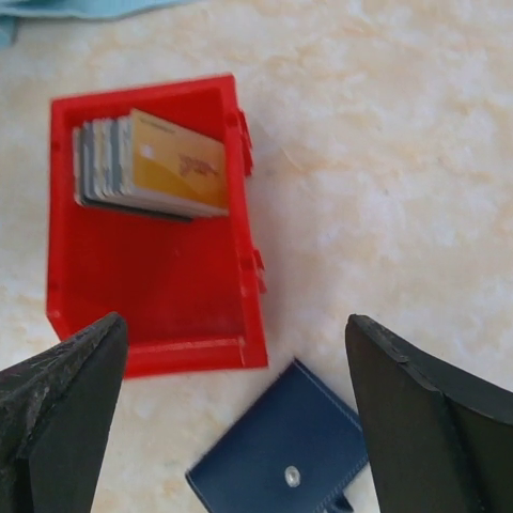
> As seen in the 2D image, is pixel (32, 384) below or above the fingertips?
Below.
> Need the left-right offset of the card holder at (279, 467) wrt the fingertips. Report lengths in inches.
Right by 0.8 inches.
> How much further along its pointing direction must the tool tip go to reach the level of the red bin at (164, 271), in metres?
0.132 metres.
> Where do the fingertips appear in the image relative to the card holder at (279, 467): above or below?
Above.
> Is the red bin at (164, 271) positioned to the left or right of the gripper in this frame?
Left.
